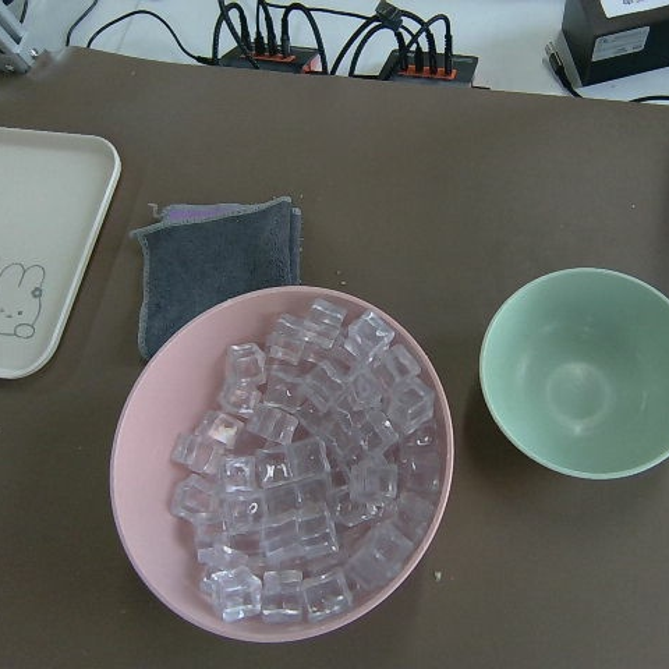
**Looking at this photo, what's the depth of the pink bowl near column 177, row 386?
a: 28.9 centimetres
b: 41.1 centimetres**
b

**How much is the width of the pink bowl near column 177, row 386?
a: 40.9 centimetres
b: 19.7 centimetres**
b

**Please report the distance between the lens and the grey cloth.
a: 99.5 centimetres
b: 51.2 centimetres**
b

